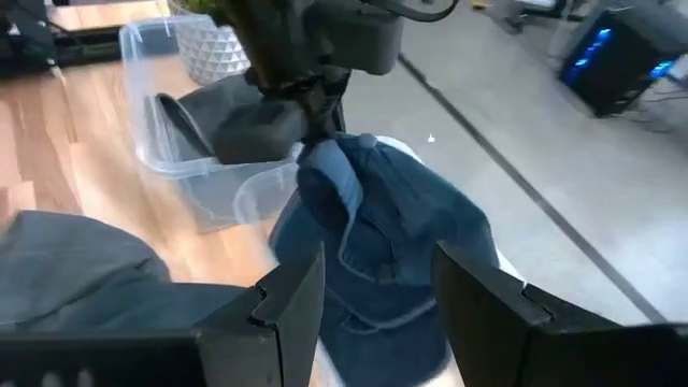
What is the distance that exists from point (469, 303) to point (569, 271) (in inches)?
67.97

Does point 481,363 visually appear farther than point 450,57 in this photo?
No

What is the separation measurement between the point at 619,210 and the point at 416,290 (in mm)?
1987

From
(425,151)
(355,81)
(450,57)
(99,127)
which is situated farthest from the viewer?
(450,57)

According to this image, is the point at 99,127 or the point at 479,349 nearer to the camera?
the point at 479,349

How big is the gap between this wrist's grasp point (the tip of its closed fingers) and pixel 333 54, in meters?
0.156

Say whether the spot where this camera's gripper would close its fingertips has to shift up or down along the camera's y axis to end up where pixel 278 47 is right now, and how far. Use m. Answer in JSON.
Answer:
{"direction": "up", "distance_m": 0.112}

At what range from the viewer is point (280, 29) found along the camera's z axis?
0.691 ft

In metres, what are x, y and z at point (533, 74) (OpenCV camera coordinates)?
(1.331, -0.868, 2.491)

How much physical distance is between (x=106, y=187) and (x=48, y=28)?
1.092 ft

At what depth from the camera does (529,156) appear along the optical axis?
1.932 metres

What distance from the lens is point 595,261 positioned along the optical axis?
155.9 centimetres

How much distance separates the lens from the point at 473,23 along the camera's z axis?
2.846m

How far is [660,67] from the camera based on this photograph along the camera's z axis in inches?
78.93

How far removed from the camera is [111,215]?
1.387 ft

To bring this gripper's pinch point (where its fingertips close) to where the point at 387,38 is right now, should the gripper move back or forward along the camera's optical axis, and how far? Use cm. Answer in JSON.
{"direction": "forward", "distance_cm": 9.6}

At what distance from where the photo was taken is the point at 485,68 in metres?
2.442

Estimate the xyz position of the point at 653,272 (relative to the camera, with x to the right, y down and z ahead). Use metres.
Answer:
(1.392, 0.357, 1.576)

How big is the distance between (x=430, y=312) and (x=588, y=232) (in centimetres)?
170.5

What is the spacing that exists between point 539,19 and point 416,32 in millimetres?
1294

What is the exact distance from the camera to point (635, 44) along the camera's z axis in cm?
204.5

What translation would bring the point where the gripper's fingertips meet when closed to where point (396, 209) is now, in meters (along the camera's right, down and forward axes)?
(0.029, -0.006, 0.189)

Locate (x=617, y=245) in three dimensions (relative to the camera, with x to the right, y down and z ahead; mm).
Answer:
(1277, 243, 1637)

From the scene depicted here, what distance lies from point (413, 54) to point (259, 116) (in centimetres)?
243.8

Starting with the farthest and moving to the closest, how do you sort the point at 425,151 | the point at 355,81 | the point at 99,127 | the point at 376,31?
the point at 355,81
the point at 425,151
the point at 99,127
the point at 376,31

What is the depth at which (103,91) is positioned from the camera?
0.541 meters

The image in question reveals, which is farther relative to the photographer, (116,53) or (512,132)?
(512,132)
